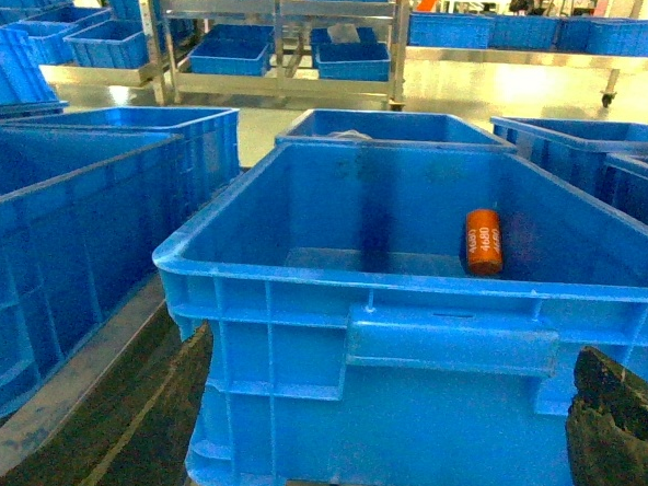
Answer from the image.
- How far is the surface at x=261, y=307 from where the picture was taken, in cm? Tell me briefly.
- The surface at x=261, y=307 is at a depth of 22.9 cm.
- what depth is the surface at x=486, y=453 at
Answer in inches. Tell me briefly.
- In this image, the depth of the surface at x=486, y=453 is roughly 10.1 in.
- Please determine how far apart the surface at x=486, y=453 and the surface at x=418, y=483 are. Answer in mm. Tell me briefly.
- From the surface at x=486, y=453 to the surface at x=418, y=483 it is 48 mm.
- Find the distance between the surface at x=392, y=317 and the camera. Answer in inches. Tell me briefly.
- The estimated depth of the surface at x=392, y=317 from the camera is 8.5 in.
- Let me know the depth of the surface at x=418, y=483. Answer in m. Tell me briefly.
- The range from the camera to the surface at x=418, y=483 is 0.271 m.
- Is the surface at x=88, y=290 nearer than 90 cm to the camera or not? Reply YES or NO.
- YES.
